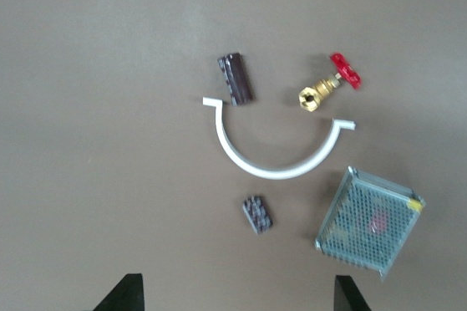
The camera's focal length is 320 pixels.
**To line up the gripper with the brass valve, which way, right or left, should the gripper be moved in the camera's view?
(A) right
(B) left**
A

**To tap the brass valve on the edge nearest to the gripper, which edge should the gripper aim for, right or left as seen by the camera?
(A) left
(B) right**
A

